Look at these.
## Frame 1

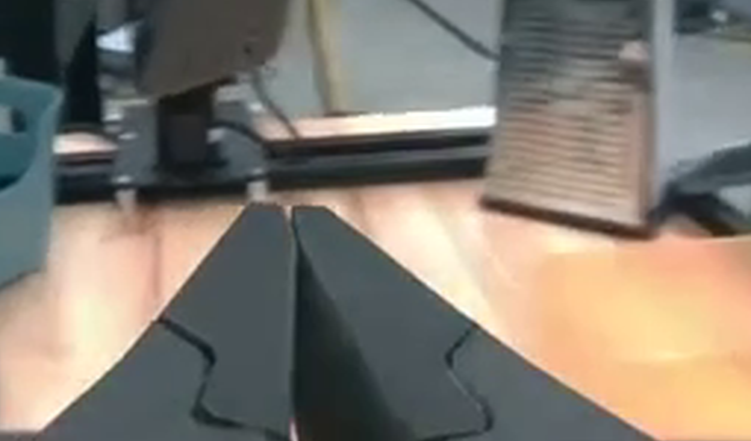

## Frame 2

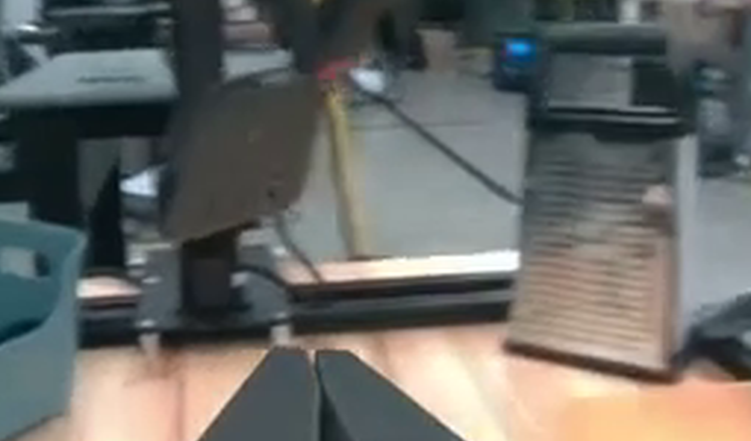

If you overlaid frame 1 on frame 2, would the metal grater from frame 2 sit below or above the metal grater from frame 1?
below
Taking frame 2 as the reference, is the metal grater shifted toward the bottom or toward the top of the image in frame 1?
toward the top
